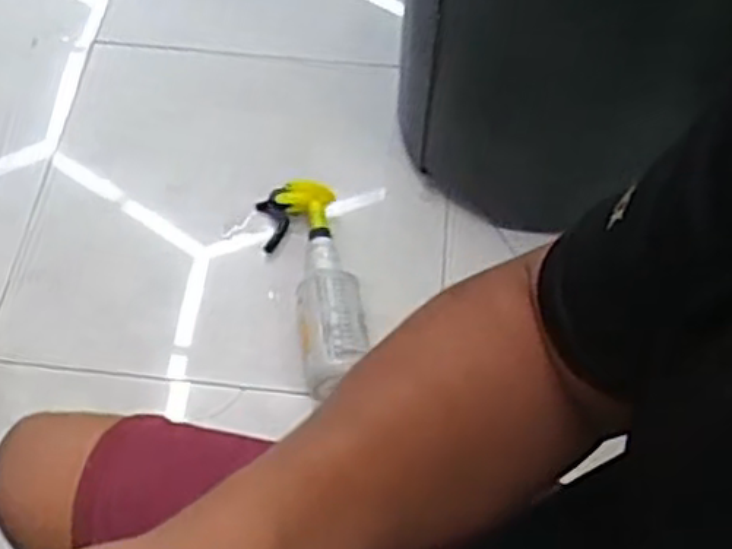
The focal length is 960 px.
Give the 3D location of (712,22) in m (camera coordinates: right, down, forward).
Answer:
(0.426, -0.310, 1.204)

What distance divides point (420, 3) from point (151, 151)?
507 mm

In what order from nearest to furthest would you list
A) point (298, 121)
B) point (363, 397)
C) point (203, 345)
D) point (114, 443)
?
point (363, 397)
point (114, 443)
point (203, 345)
point (298, 121)

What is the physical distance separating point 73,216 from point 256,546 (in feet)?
3.523

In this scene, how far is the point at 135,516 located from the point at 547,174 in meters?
0.900

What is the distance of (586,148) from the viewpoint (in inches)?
51.93

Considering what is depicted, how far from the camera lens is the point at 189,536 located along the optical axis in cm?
30.6

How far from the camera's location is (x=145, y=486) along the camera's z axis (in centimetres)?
60.7

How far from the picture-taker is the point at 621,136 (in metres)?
1.322

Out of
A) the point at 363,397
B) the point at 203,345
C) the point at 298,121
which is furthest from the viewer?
the point at 298,121

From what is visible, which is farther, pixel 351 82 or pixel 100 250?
pixel 351 82

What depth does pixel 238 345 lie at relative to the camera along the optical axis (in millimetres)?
1255

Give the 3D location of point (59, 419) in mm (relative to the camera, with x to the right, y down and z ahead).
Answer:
(-221, 105, 679)

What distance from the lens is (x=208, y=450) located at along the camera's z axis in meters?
0.645

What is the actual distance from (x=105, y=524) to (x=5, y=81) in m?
1.185

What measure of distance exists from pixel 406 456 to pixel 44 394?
3.166ft

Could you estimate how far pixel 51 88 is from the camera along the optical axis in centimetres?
160.6

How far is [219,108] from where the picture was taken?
4.781ft

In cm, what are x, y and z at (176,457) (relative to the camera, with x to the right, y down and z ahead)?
(-12.6, 12.1, 62.8)

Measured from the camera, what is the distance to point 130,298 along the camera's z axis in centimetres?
127.6

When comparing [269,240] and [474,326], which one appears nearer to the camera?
[474,326]

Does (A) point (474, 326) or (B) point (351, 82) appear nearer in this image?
(A) point (474, 326)

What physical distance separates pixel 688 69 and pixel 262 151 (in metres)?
0.638
